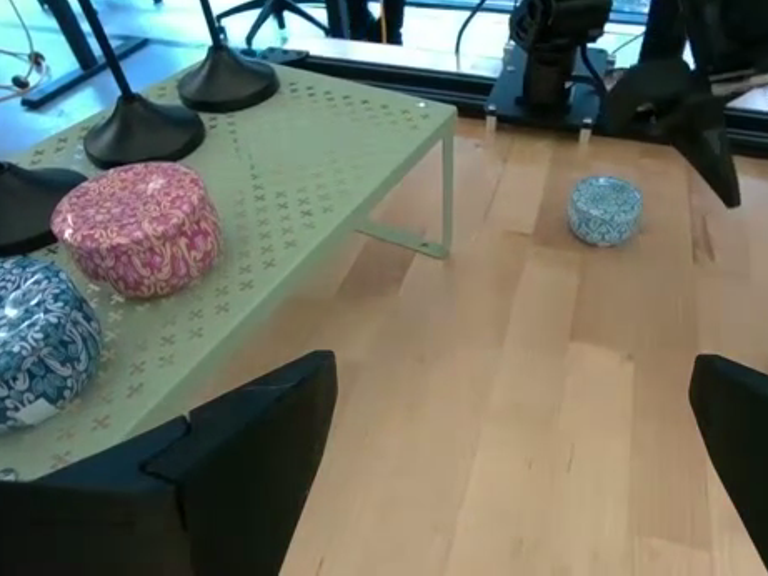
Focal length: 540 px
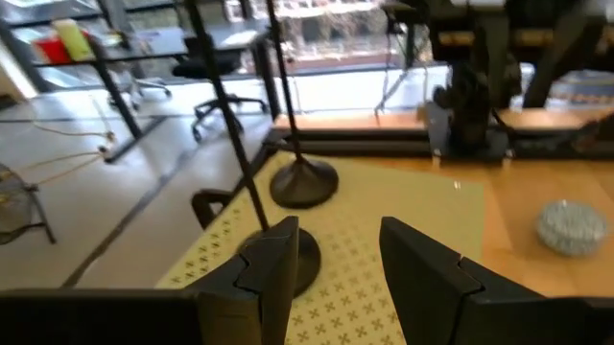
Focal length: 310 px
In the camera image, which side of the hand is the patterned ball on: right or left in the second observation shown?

right

